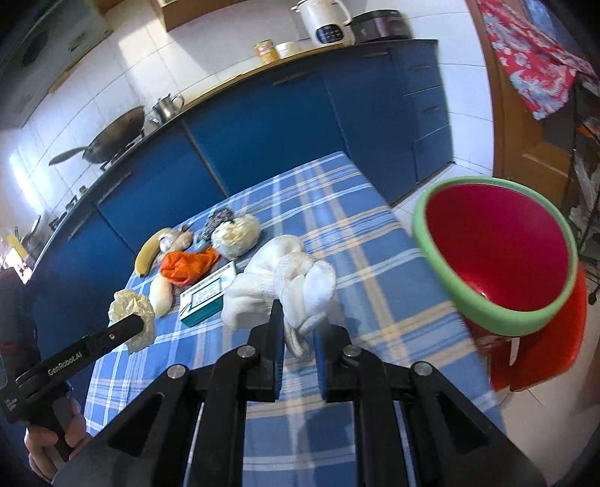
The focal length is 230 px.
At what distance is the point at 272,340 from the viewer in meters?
0.086

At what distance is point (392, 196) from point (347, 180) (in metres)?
0.787

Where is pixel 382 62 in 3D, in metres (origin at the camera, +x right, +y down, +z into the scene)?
(0.340, -0.751, 0.656)

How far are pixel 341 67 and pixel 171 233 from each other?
0.764 metres

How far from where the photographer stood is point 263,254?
0.453 ft

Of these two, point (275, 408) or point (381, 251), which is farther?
point (381, 251)

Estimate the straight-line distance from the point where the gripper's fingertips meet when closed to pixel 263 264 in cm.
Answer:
3.5

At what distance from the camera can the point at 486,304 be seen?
15.1 centimetres

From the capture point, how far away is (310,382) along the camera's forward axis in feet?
0.519

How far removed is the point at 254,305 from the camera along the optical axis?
0.426ft

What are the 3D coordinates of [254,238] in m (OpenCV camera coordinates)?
(-0.059, -0.013, 0.307)

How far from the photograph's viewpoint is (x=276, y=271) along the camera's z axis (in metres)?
0.121

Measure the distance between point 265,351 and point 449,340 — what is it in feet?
0.462

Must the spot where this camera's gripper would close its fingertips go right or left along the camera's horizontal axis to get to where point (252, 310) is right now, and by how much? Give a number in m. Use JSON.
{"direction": "left", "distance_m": 0.029}

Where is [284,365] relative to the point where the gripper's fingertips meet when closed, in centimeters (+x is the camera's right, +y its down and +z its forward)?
(-1.3, 6.3, 4.8)

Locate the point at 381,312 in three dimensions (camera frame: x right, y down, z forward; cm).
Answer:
(6.9, 5.4, 17.9)

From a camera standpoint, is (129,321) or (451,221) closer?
(129,321)

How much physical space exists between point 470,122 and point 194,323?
56.66 inches

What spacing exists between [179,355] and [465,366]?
0.286 m

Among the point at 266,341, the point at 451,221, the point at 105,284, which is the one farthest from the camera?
the point at 105,284

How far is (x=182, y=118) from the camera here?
0.520 metres

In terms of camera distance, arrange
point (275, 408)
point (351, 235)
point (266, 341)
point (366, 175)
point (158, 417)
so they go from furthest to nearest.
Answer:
point (366, 175), point (351, 235), point (275, 408), point (266, 341), point (158, 417)

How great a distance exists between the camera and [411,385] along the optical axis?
60 mm

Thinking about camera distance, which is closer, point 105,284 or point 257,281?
point 257,281

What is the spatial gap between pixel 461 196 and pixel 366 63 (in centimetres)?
71.8

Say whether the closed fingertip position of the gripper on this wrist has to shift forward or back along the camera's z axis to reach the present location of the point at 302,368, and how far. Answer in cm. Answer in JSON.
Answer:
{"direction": "forward", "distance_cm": 4.0}

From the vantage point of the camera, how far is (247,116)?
0.601 metres
